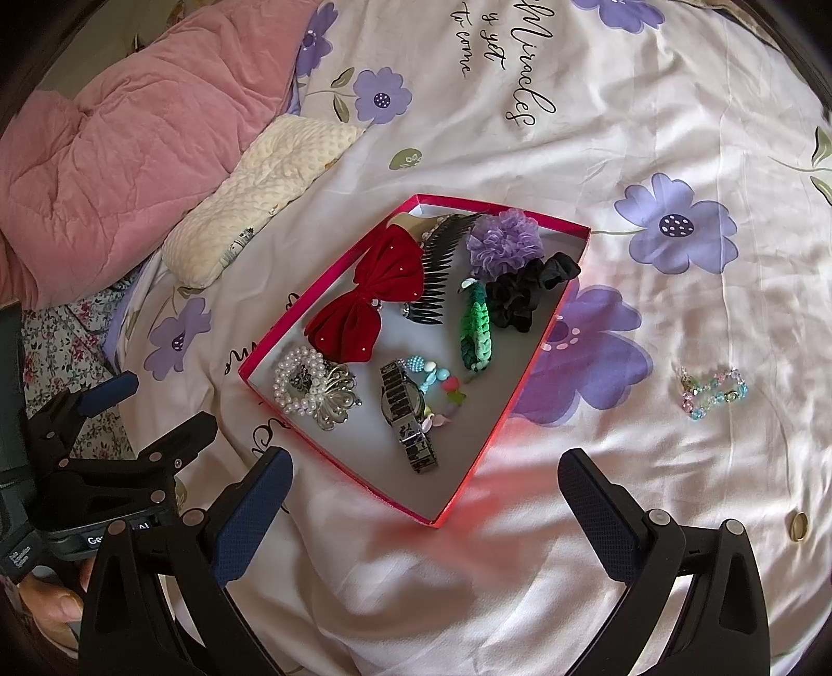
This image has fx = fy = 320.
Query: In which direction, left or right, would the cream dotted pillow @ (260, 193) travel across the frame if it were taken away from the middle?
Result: Left.
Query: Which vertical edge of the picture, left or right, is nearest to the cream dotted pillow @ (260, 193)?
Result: Left.
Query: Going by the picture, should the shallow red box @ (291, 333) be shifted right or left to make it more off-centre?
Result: Left.
